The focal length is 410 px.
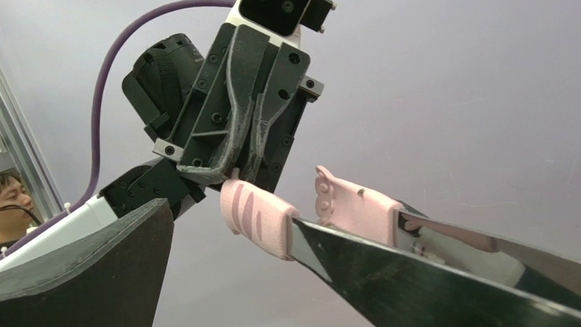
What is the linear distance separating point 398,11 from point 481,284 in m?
0.629

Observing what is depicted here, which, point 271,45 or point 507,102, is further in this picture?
point 507,102

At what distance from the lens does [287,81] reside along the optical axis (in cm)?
24.2

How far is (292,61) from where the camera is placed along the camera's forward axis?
0.256 m

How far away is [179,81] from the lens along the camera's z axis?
0.318 m

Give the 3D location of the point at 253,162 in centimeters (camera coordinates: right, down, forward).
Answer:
(-1.6, -0.1, 17.6)

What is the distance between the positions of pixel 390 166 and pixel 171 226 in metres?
0.565

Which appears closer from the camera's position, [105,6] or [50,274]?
[50,274]

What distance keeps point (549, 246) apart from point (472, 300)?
2.393 feet

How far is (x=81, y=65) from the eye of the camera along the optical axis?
0.670 meters

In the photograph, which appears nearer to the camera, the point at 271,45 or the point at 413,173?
the point at 271,45

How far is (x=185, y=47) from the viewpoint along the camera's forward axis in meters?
0.327

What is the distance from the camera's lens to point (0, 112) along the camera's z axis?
667mm

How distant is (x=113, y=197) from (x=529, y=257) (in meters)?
0.317

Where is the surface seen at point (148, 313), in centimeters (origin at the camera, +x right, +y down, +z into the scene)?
(-4.5, 4.7, 12.6)

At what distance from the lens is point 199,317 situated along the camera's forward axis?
74.0 cm

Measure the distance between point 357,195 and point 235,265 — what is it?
1.926ft

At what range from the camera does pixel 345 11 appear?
2.106 feet

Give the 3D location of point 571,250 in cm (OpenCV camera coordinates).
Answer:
(46.4, 14.5, 68.7)

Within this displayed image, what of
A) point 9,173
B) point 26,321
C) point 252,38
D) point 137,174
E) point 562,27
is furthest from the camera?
point 9,173

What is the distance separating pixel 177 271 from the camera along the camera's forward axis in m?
0.726

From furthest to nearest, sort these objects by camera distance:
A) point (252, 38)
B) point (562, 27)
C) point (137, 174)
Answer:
point (562, 27), point (137, 174), point (252, 38)

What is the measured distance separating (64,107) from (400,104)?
22.23 inches
